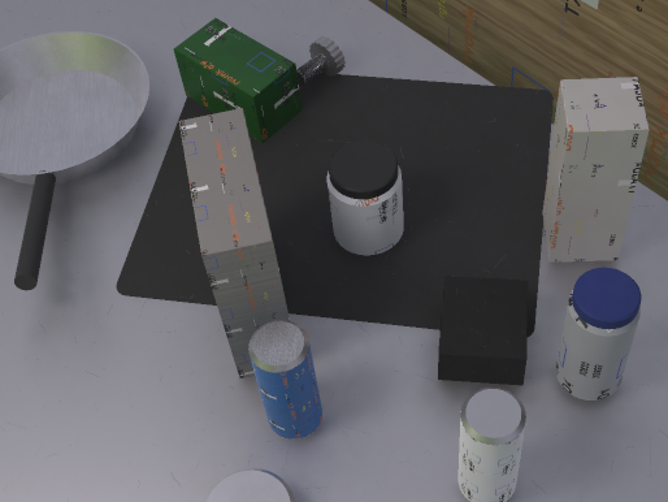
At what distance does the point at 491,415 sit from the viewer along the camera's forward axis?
0.817 metres

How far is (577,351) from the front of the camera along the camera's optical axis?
2.971ft

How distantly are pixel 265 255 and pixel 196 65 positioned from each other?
403 millimetres

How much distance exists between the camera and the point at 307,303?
1.060 metres

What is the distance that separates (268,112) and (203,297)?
9.51 inches

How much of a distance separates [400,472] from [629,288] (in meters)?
0.269

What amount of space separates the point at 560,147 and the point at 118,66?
594 millimetres

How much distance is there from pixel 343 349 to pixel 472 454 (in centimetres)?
22.8

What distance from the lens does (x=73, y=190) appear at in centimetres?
118.5

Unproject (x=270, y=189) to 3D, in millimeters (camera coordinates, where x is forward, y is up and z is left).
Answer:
(1160, 70, 72)

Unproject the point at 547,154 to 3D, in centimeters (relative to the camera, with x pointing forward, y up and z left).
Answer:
(115.9, 11.1, -24.6)

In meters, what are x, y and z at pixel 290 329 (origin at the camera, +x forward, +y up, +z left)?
(0.883, -0.069, 0.038)

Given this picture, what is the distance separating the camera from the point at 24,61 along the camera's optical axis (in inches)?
50.78

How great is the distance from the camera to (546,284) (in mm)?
1051

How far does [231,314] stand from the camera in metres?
0.922

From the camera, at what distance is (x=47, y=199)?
1.115m

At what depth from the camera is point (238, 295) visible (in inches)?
35.55
